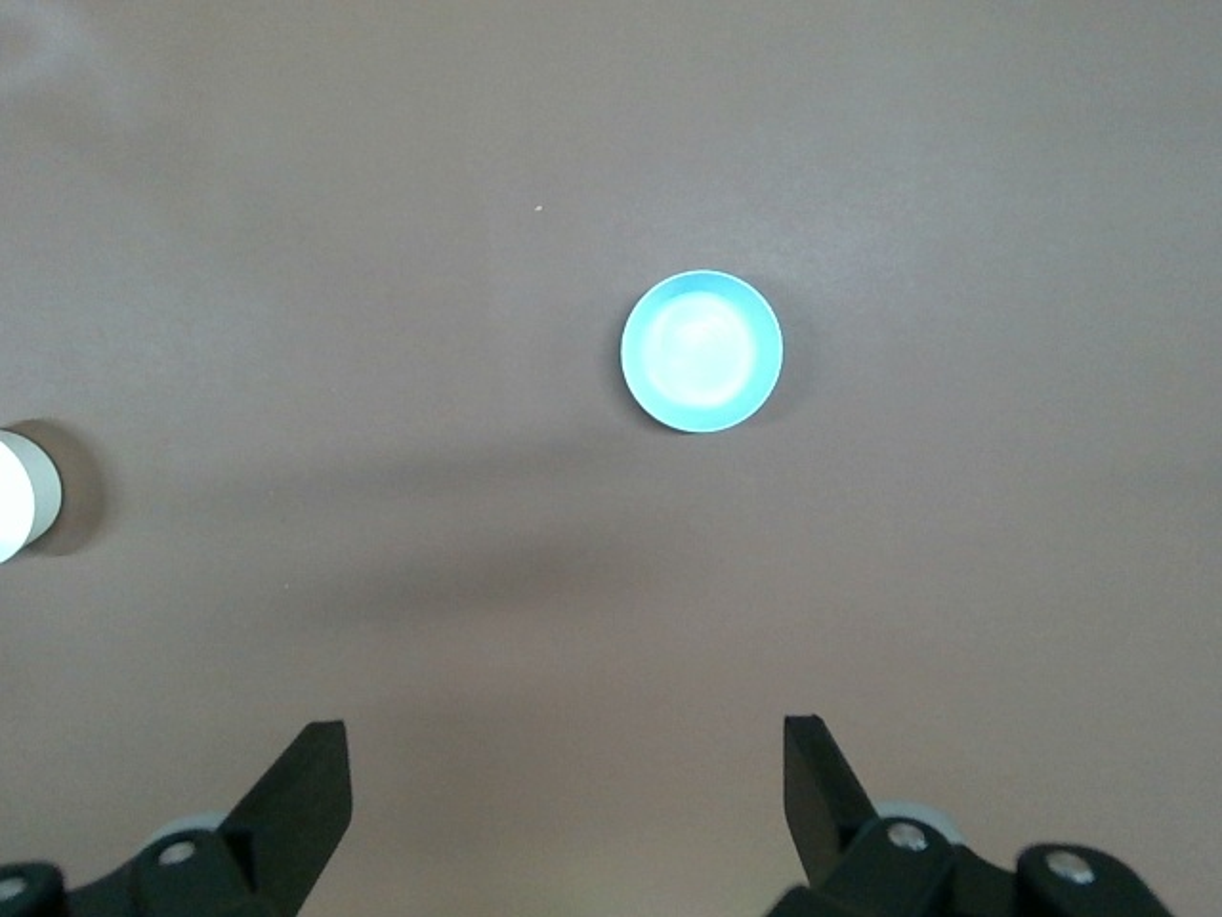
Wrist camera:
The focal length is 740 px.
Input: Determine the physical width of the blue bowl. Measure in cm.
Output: 12.7 centimeters
